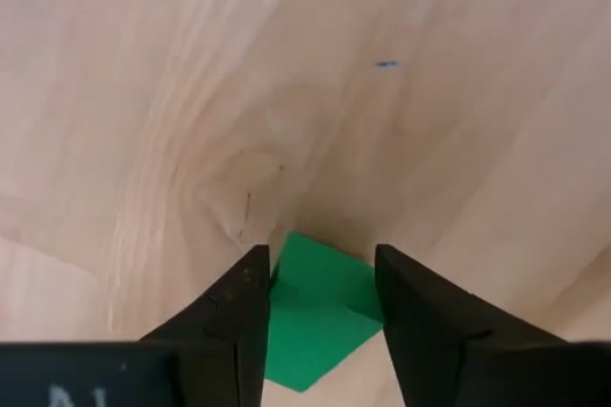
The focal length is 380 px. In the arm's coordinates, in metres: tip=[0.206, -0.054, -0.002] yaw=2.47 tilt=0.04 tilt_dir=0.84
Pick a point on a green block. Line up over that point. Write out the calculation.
Green block: at (314, 308)
Where the gripper would land: (318, 267)
Error right in the image ~ -0.002 m
Error up in the image ~ -0.001 m
Image right, in the arm's axes = (cos(yaw), sin(yaw)) = (cos(2.47), sin(2.47)) = (-0.783, 0.622)
Image up, in the arm's axes = (-sin(yaw), cos(yaw)) = (-0.622, -0.783)
Move = error right * image right + error up * image up = -0.002 * (-0.783, 0.622) + (-0.001) * (-0.622, -0.783) = (0.002, 0.000) m
Goal = tip + move = (0.206, -0.054) + (0.002, 0.000) = (0.208, -0.054) m
Length of the move = sqrt(0.002**2 + 0.000**2) = 0.002 m
Lined up to begin with (within 0.02 m)? 0.002 < 0.02, so yes
